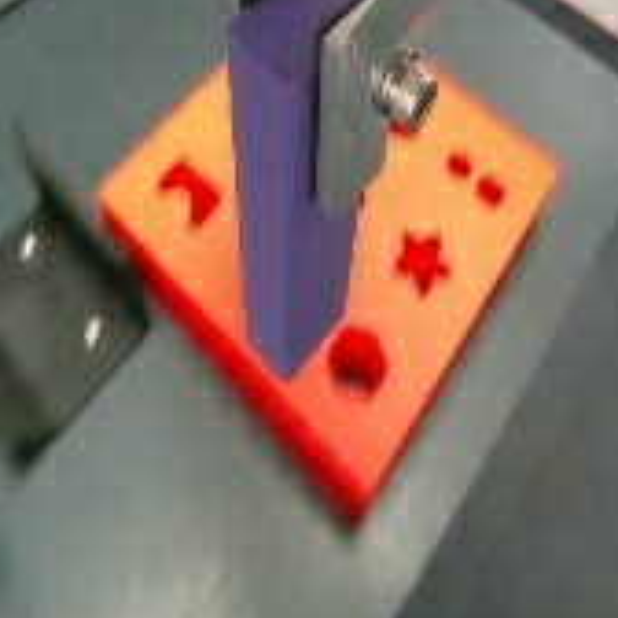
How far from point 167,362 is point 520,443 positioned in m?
0.230

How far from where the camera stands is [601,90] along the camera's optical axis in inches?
20.02

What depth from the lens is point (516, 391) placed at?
39.8cm

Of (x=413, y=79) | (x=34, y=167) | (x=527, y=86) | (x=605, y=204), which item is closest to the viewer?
(x=413, y=79)

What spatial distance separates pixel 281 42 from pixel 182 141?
0.277 m

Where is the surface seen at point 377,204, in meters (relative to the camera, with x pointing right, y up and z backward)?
(0.045, 0.053, -0.386)

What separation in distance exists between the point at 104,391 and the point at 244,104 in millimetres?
277

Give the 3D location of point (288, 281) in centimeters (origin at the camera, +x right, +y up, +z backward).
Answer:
(-0.6, 0.7, -17.7)

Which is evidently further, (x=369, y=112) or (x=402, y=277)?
(x=402, y=277)

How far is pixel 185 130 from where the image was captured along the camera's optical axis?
39.9cm

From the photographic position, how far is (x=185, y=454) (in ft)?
1.207

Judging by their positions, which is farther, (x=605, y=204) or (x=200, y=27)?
(x=200, y=27)

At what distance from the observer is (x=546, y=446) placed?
0.350 metres

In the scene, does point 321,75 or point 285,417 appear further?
point 285,417

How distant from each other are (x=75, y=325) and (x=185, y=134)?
0.412 feet

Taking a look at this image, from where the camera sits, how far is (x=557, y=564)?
11.79 inches

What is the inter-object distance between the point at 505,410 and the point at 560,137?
20.0cm

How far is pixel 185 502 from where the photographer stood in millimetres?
357

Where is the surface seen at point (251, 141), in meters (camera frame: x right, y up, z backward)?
(-0.015, 0.033, -0.149)

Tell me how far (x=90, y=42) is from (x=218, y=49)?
0.384 feet

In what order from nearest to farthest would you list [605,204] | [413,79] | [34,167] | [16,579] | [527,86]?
[413,79]
[16,579]
[34,167]
[605,204]
[527,86]

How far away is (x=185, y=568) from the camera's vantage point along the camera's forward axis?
0.344 meters

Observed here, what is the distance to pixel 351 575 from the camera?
1.144 feet
